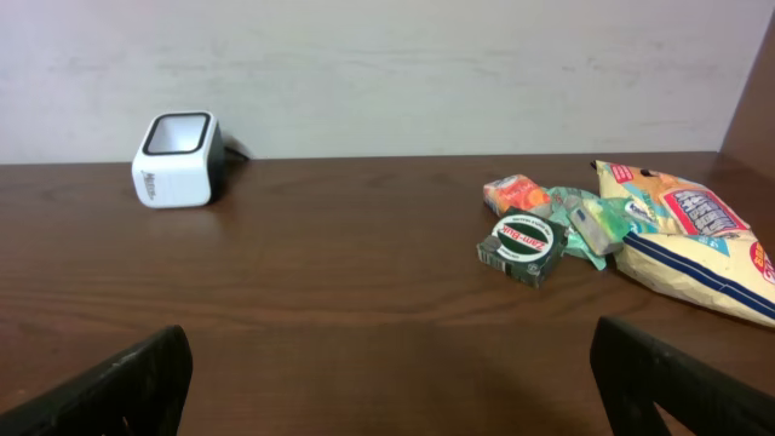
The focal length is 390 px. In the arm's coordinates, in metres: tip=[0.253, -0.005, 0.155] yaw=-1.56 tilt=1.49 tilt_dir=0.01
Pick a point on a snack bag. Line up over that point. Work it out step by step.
Snack bag: at (695, 247)
Where the gripper would land: below the picture
Offset right in the picture ≈ 0.252 m
Offset up in the picture ≈ 0.202 m
Picture right, in the arm's axes = (cos(yaw), sin(yaw)) = (cos(-1.56), sin(-1.56)) = (0.011, -1.000)
Picture up, in the arm's axes = (-sin(yaw), cos(yaw)) = (1.000, 0.011)
Move = offset right * picture right + offset up * picture up = 0.252 * (0.011, -1.000) + 0.202 * (1.000, 0.011) = (0.205, -0.250) m
Goal = tip + move = (0.253, -0.005) + (0.205, -0.250) = (0.458, -0.255) m
Distance to move = sqrt(0.205^2 + (-0.250)^2) = 0.323 m
Lined up before moving (within 0.02 m)? 0.323 >= 0.02, so no
